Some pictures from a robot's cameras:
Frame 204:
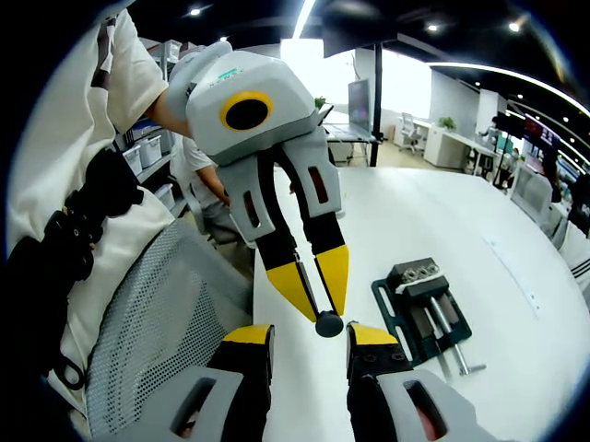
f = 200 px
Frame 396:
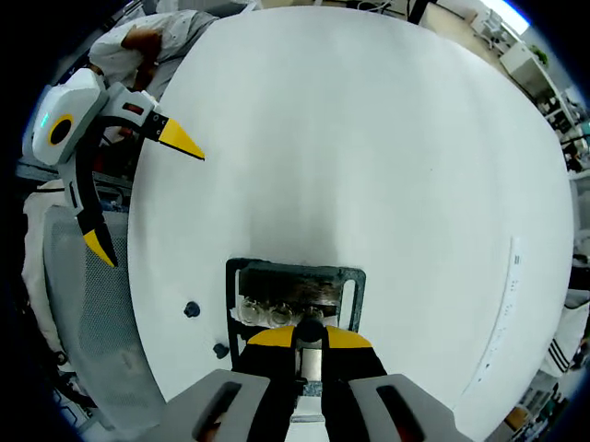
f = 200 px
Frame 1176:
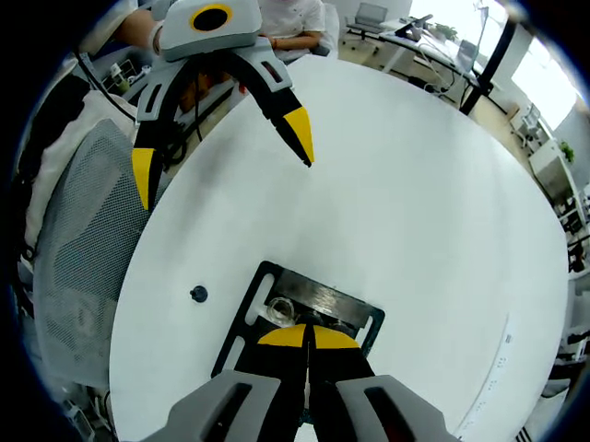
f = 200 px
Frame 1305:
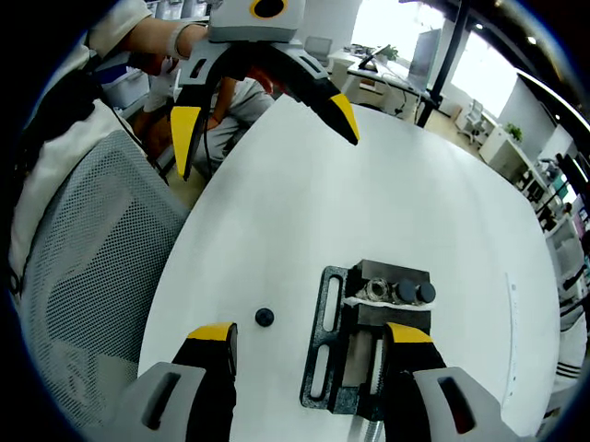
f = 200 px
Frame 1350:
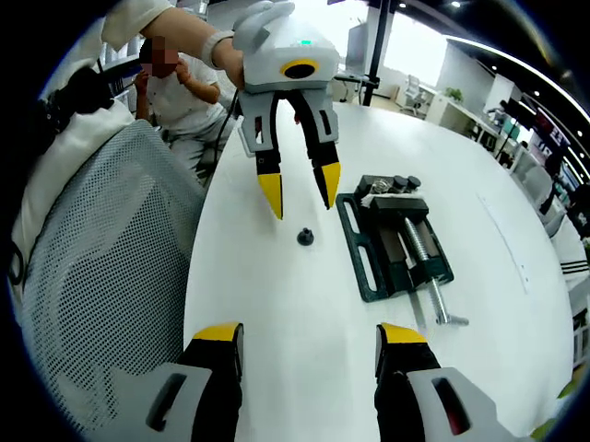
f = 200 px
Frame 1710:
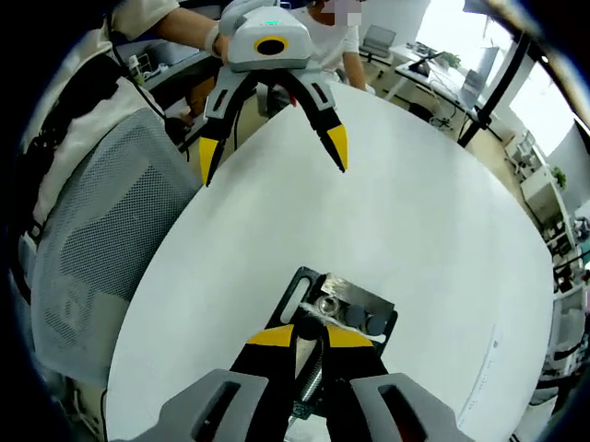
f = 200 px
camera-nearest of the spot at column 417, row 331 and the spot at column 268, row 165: the spot at column 417, row 331
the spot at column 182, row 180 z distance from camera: 0.24 m
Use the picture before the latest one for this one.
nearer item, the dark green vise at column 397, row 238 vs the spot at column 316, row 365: the spot at column 316, row 365
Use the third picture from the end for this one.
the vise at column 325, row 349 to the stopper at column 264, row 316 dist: 0.07 m
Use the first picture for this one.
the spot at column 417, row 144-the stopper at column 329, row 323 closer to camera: the stopper at column 329, row 323
